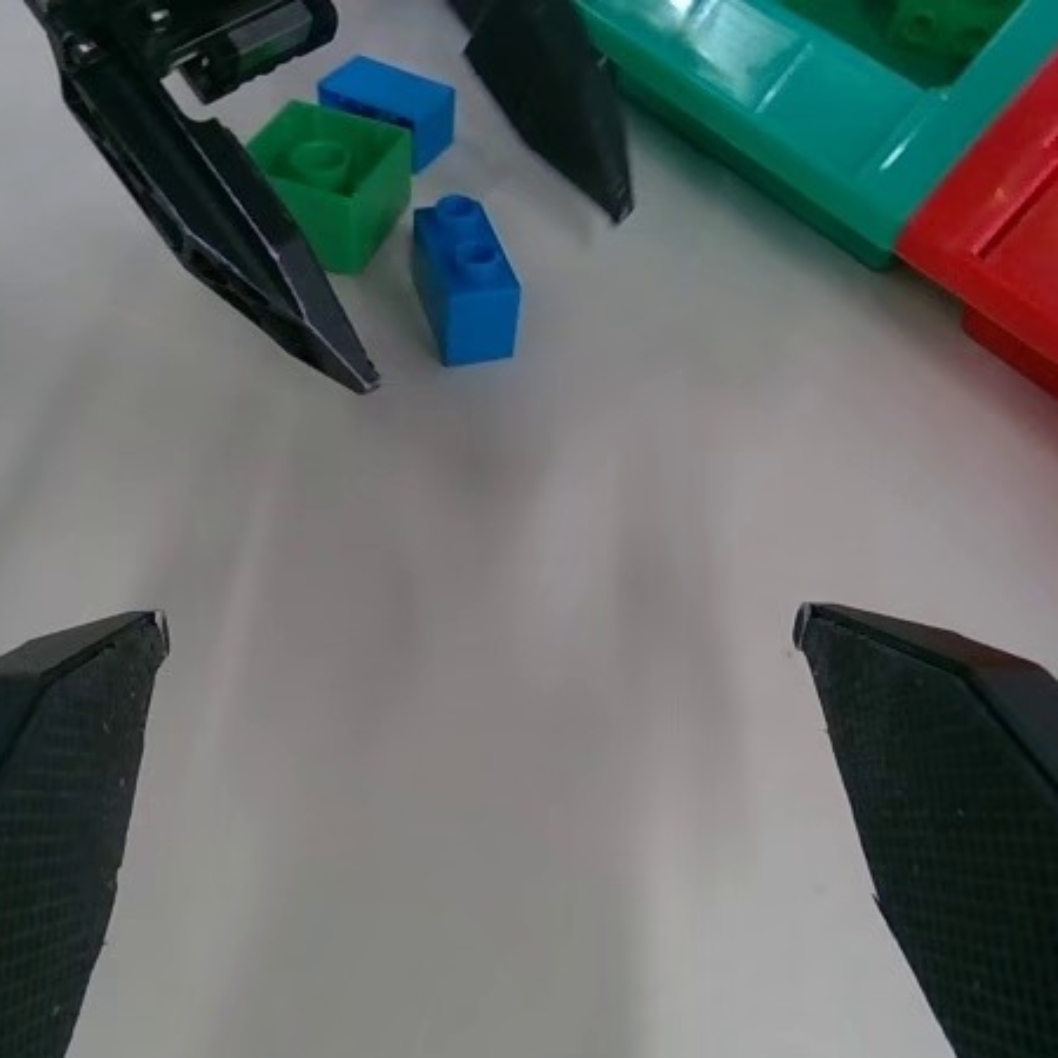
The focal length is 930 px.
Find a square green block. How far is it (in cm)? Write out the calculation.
Pixel: (332, 177)
Endpoints: (299, 98), (390, 233)
Apparent size = sqrt((390 - 299)^2 + (233 - 98)^2) = 163 px
Actual size: about 3.6 cm
Distance = focal length * actual size / apparent size = 930 * 3.6 / 163 = 20.5 cm
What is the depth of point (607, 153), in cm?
20.2
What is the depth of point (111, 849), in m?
0.09
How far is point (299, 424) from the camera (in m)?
0.19
